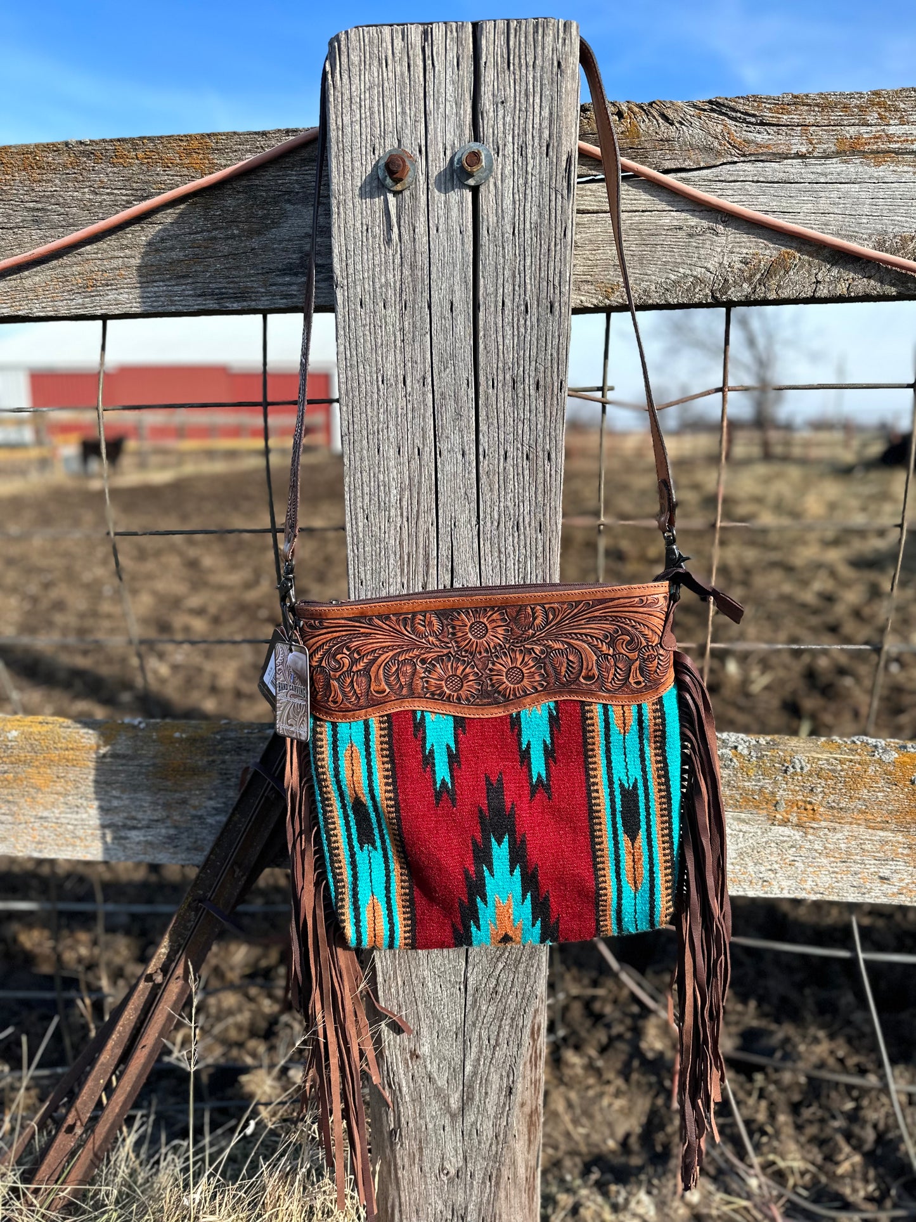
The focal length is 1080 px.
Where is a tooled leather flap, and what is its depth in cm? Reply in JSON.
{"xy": [486, 652], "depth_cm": 73.1}
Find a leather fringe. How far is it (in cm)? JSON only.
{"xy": [700, 923], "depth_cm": 77.2}
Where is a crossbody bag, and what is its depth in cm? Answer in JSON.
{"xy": [499, 777], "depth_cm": 74.3}
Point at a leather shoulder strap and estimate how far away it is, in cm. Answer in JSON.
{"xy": [622, 259], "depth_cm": 72.8}
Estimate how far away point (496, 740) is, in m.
0.740
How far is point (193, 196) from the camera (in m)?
0.795
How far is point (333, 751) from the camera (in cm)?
74.5
